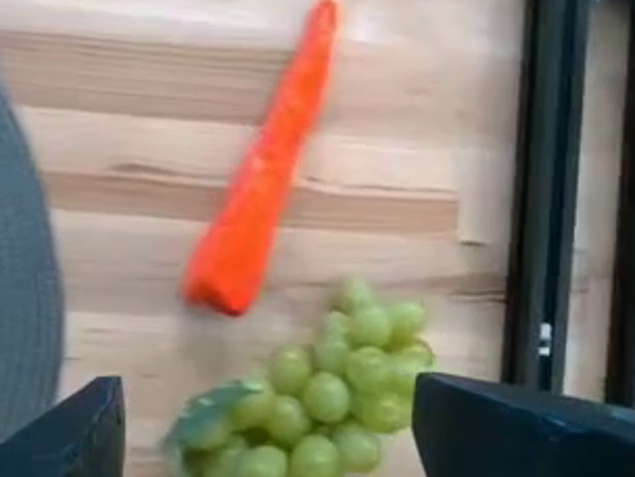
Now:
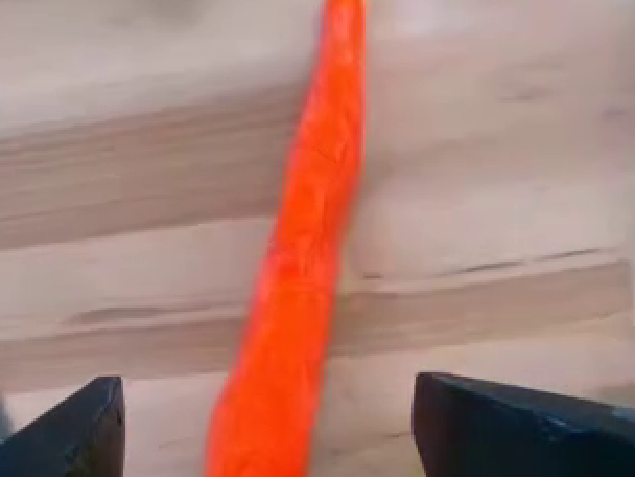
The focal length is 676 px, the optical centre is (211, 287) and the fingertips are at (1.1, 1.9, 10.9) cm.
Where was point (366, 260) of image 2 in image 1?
[311, 169]
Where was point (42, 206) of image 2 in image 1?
[109, 87]
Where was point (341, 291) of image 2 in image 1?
[293, 185]
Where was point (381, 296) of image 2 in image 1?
[315, 192]
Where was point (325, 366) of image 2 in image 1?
[276, 231]
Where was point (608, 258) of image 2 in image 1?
[448, 196]
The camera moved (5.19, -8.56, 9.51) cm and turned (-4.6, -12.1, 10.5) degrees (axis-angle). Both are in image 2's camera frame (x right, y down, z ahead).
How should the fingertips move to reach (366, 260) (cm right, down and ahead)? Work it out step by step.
Same point in image 1: (311, 169)
Lens distortion: small
Corrected for the turn = (311, 169) rotated by (4.6, 12.1, -10.5) degrees = (436, 73)
Shift in y = 73 - 260 = -187 px
Pixels from centre = 73 - 287 = -214 px
Depth = (focal length × move down - pixels from centre × move ahead) / shift = (676 × (-8.56) - (-214) × 9.51) / (-187) = (-5786.56 - (-2035.14)) / (-187) = -3751.42 / (-187) = 20.1 cm
Right of the camera = (x - centre x) × depth / focal length = (366 - 211) × 20.1 / 676 = 4.6 cm
Down from the camera = (y - centre y) × depth / focal length = (260 - 287) × 20.1 / 676 = -0.8 cm
From the fingertips = (right, down, depth) - fingertips = (4.6, -0.8, 20.1) - (1.1, 1.9, 10.9) = (3.5, -2.7, 9.2) cm
Between the fingers? no
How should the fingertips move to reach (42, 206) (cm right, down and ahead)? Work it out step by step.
Same point in image 1: (109, 87)
Lens distortion: small
Corrected for the turn = (109, 87) rotated by (4.6, 12.1, -10.5) degrees = (211, 39)
Shift in x = 211 - 42 = 169 px
Pixels from centre = 211 - 211 = 0 px
Depth = (focal length × move right - pixels from centre × move ahead) / shift = (676 × 5.19 - 0 × 9.51) / 169 = (3508.44 - 0) / 169 = 3508.44 / 169 = 20.8 cm
Right of the camera = (x - centre x) × depth / focal length = (42 - 211) × 20.8 / 676 = -5.2 cm
Down from the camera = (y - centre y) × depth / focal length = (206 - 287) × 20.8 / 676 = -2.5 cm
From the fingertips = (right, down, depth) - fingertips = (-5.2, -2.5, 20.8) - (1.1, 1.9, 10.9) = (-6.3, -4.4, 9.9) cm
Between the fingers? no
